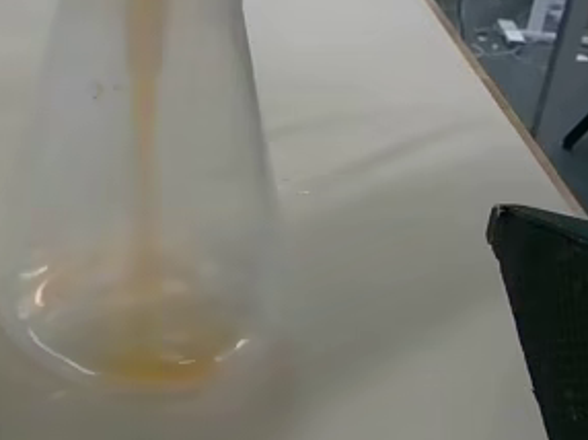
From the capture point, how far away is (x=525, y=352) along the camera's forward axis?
4.10 inches

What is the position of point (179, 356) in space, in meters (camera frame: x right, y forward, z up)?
(-0.032, 0.223, -0.038)

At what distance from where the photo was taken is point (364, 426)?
21.5 centimetres

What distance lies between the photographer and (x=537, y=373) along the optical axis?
0.100 meters

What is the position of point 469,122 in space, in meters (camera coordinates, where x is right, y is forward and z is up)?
(0.083, 0.406, 0.048)

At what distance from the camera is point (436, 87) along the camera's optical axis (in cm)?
44.3

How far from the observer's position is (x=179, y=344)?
0.227 metres

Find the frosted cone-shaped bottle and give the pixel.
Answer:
[140, 116]

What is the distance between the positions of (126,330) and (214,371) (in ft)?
0.091

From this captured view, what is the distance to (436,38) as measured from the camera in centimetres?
51.4

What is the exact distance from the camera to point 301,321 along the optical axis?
24.7 centimetres

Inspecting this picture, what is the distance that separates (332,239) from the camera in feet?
0.955
